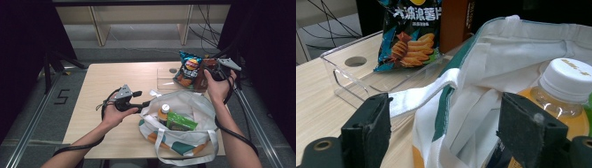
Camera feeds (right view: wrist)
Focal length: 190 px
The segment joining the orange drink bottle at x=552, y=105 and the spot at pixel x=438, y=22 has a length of 11 inches.
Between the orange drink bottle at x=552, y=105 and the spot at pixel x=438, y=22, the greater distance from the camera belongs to the spot at pixel x=438, y=22.
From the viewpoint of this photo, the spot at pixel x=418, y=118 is 8 inches away.
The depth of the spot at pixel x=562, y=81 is 5 inches.
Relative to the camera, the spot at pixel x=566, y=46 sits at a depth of 12 inches.
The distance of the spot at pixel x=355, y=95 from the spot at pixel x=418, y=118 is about 8 inches.
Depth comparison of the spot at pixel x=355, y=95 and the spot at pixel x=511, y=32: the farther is the spot at pixel x=355, y=95.
